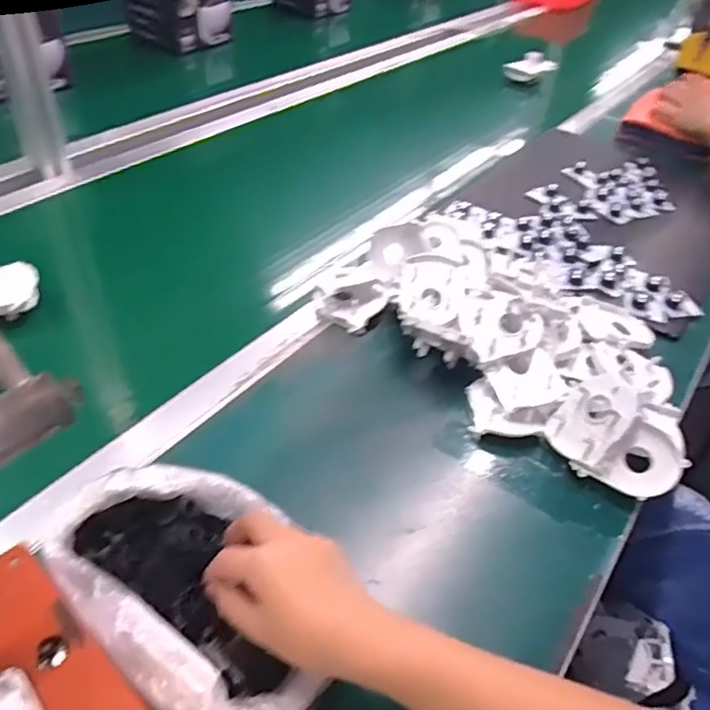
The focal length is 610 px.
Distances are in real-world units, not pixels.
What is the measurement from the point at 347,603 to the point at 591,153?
912 mm

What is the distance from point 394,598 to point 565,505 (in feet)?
0.559

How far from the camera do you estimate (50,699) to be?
12.74 inches

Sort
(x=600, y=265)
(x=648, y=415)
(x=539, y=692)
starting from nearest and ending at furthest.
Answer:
(x=539, y=692) < (x=648, y=415) < (x=600, y=265)

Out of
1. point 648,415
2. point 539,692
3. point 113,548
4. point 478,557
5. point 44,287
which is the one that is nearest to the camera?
point 539,692

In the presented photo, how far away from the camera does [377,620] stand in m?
0.361

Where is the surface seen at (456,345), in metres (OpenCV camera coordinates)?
(0.098, -0.010, 0.589)

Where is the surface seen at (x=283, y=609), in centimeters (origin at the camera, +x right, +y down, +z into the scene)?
(-4.2, 15.2, 36.4)

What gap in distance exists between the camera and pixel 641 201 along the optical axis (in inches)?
35.17

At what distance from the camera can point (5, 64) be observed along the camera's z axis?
736 millimetres

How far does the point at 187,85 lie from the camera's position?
120.6 centimetres

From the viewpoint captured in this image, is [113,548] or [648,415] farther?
[648,415]

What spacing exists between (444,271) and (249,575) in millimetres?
378

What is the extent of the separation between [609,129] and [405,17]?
92.8 cm

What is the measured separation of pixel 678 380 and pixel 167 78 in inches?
42.12

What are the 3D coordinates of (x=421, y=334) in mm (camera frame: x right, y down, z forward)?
(66, -20, 607)

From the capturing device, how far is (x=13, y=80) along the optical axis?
0.741 metres

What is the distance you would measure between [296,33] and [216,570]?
1.444 m

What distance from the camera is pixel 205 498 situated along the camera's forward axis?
0.450 m

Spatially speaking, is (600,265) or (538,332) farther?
(600,265)

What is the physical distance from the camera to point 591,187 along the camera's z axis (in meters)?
0.926

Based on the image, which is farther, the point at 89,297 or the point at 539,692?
the point at 89,297

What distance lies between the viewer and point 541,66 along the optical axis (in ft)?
3.980
